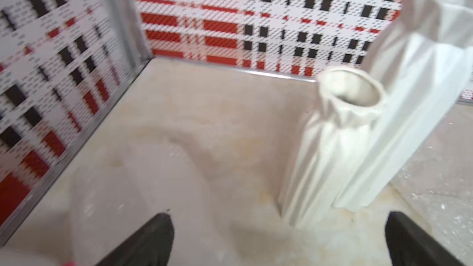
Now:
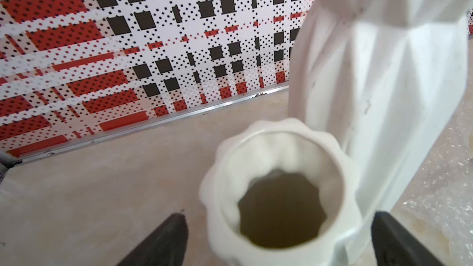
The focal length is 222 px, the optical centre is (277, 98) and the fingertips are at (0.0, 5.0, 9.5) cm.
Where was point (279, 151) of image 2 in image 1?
[349, 85]
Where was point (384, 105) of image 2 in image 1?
[414, 77]
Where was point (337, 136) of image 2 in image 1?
[383, 86]
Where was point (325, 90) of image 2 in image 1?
[385, 62]
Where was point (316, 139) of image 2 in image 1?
[372, 83]
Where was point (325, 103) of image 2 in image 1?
[382, 70]
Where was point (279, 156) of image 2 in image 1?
[348, 88]
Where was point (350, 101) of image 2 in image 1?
[396, 70]
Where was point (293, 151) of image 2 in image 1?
[357, 88]
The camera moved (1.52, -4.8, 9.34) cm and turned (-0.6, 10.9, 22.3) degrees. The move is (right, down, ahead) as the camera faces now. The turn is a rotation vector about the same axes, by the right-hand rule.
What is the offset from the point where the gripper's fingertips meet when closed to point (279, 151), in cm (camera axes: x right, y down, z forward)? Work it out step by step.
Same point in image 1: (349, 85)
Lens distortion: small
Corrected for the turn = (349, 85) rotated by (0.6, -10.9, -22.3) degrees = (295, 66)
Disparity in y = 66 − 151 = -85 px
Pixels from centre = 66 − 98 = -32 px
Depth = (focal length × move down − pixels from centre × move ahead) / disparity = (222 × (-4.8) − (-32) × 9.34) / (-85) = (-1065.6 − (-298.88)) / (-85) = -766.72 / (-85) = 9.0 cm
Right of the camera ≈ 0.1 cm
Down from the camera ≈ 2.0 cm
Offset = (right, down, depth) − fingertips = (0.1, 2.0, 9.0) − (0.0, 5.0, 9.5) = (0.1, -3.0, -0.5) cm
Between the fingers? no
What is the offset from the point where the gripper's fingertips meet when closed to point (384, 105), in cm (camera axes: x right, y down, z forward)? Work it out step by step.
Same point in image 1: (414, 77)
Lens distortion: small
Corrected for the turn = (414, 77) rotated by (0.6, -10.9, -22.3) degrees = (346, 38)
Disparity in y = 38 − 105 = -67 px
Pixels from centre = 38 − 98 = -60 px
Depth = (focal length × move down − pixels from centre × move ahead) / disparity = (222 × (-4.8) − (-60) × 9.34) / (-67) = (-1065.6 − (-560.4)) / (-67) = -505.2 / (-67) = 7.5 cm
Right of the camera = (x − centre x) × depth / focal length = (384 − 277) × 7.5 / 222 = 3.6 cm
Down from the camera = (y − centre y) × depth / focal length = (105 − 98) × 7.5 / 222 = 0.2 cm
Offset = (right, down, depth) − fingertips = (3.6, 0.2, 7.5) − (0.0, 5.0, 9.5) = (3.6, -4.8, -2.0) cm
Between the fingers? no
